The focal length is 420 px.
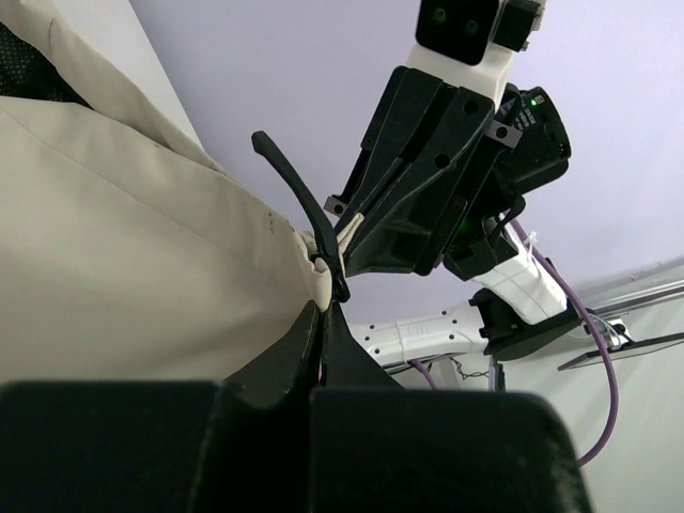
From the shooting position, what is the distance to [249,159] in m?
0.748

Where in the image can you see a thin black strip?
(299,192)

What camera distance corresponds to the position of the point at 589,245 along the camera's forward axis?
838 millimetres

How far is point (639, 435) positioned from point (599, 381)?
0.850 ft

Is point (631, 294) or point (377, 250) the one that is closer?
point (377, 250)

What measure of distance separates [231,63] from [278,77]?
78 mm

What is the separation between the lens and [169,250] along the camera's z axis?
0.643ft

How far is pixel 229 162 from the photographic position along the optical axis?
2.468 feet

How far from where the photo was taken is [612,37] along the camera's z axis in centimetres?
64.8

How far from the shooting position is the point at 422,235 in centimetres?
23.3

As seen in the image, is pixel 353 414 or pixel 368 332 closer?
pixel 353 414

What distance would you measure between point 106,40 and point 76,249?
0.459 meters

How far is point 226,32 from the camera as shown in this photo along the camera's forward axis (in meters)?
0.651

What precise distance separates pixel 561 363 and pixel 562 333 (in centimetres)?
64.5

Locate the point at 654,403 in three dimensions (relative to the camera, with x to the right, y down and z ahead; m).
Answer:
(0.848, 0.389, 1.116)

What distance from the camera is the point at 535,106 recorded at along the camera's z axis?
0.899 ft

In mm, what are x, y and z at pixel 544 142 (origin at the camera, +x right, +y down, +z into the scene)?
(141, -80, 286)

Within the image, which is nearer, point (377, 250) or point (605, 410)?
point (377, 250)
